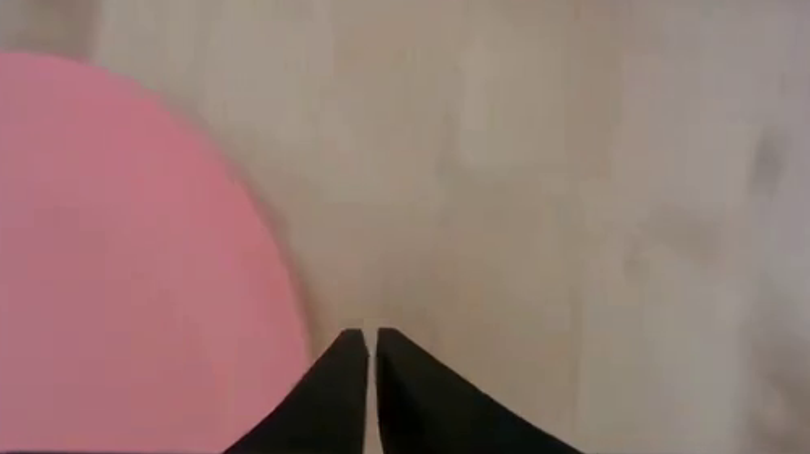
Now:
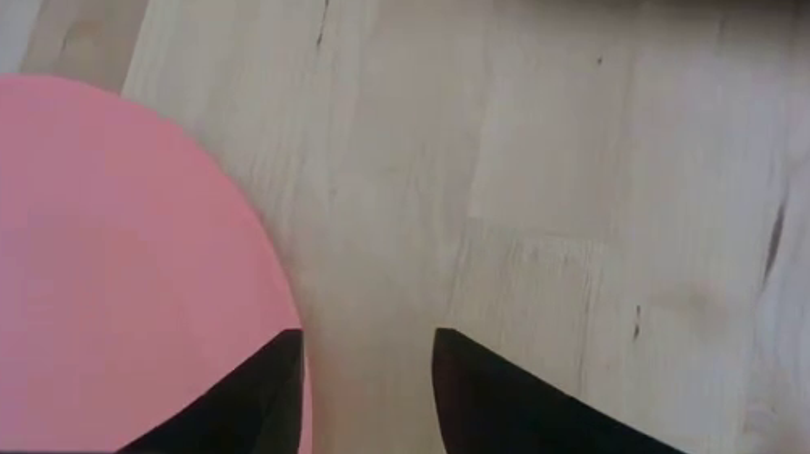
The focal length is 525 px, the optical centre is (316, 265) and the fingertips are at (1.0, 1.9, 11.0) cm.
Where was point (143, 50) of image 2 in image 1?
[109, 14]
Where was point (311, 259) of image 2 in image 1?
[296, 217]
